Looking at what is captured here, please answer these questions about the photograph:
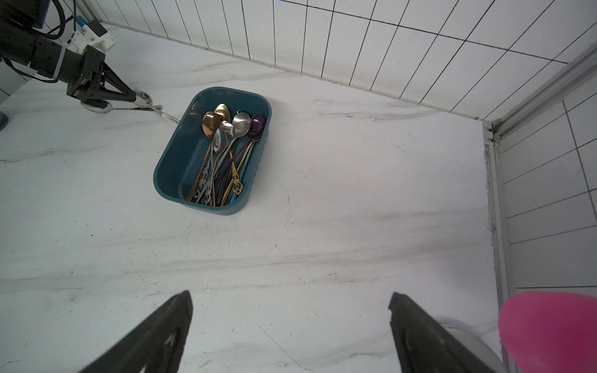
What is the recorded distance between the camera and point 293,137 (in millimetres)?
471

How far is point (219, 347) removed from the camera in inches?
12.31

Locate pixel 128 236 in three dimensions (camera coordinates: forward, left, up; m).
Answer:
(0.376, 0.291, -0.084)

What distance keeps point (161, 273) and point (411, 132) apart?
57.5 cm

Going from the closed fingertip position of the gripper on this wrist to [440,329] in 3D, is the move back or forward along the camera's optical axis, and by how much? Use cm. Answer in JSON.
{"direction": "back", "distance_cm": 2.2}

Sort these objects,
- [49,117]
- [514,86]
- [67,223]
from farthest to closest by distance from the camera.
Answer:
[49,117], [514,86], [67,223]

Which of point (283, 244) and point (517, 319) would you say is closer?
point (517, 319)

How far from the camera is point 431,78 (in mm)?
480

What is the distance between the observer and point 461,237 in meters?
0.388

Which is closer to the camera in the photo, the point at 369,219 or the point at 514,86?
the point at 369,219

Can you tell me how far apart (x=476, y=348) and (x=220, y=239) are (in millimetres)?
426

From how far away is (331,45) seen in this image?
50.6 centimetres

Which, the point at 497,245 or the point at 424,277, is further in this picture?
the point at 497,245

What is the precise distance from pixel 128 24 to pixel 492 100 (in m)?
0.988

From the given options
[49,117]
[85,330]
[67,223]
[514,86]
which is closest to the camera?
[85,330]

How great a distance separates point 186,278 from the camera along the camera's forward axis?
35.0 cm

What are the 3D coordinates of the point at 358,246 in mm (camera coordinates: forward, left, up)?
(377, -123, -102)

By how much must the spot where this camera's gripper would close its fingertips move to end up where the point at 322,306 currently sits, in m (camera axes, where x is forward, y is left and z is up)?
(0.242, -0.052, -0.131)

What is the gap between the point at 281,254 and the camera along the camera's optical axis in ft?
1.209

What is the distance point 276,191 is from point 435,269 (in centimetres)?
31.3

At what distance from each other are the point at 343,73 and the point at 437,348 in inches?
23.15

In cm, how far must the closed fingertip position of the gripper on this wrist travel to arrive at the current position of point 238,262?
29.1

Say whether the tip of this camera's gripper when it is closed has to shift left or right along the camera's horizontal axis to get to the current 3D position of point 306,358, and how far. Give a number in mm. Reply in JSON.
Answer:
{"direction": "right", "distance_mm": 24}

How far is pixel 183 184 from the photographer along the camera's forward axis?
16.25 inches

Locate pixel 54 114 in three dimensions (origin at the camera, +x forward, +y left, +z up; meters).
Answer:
(0.483, 0.547, 0.156)

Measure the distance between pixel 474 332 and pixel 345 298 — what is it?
206mm

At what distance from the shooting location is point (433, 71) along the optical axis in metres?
0.465
